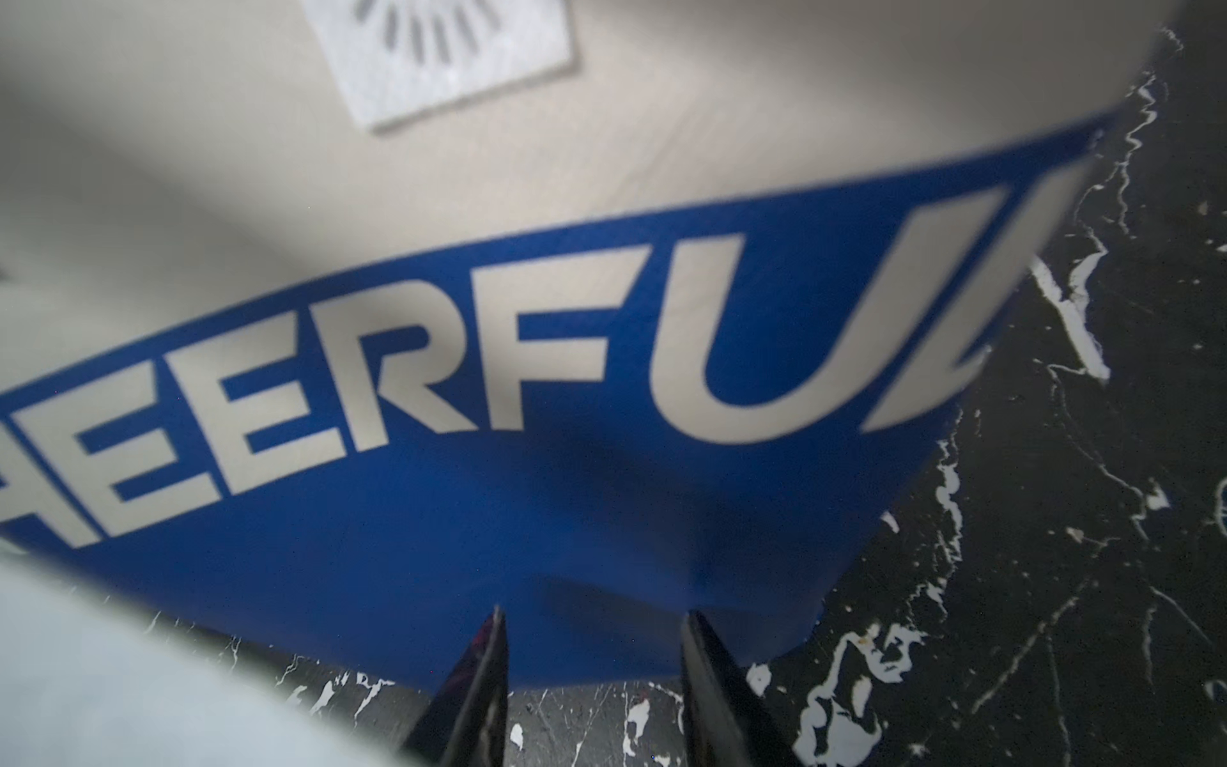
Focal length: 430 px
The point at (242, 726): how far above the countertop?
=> 0.0 inches
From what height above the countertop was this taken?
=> 8.1 inches
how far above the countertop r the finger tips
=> 4.0 inches
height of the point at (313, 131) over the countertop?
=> 7.3 inches
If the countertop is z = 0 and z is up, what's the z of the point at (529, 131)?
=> 7.0 inches
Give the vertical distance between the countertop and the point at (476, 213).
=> 6.8 inches
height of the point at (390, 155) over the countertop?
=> 7.1 inches
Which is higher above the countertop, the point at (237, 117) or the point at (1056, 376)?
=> the point at (237, 117)
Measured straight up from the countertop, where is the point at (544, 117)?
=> 7.0 inches
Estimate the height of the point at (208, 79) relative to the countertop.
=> 7.6 inches
